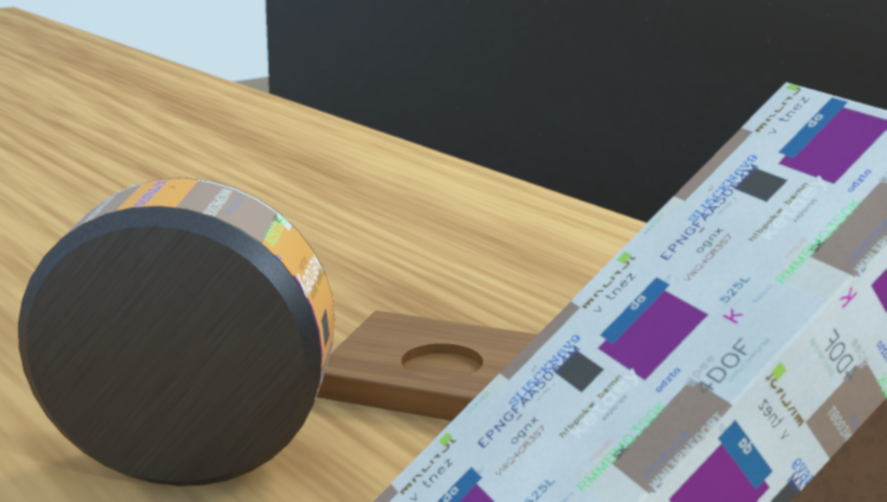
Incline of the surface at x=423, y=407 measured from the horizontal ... 90°
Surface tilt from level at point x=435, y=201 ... 0°
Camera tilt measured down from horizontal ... 20°
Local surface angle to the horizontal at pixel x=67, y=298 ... 90°
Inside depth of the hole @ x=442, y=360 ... 4 mm
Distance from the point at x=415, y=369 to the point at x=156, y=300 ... 112 mm
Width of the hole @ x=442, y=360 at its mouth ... 28 mm
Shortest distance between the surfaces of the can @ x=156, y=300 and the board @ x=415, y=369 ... 28 mm
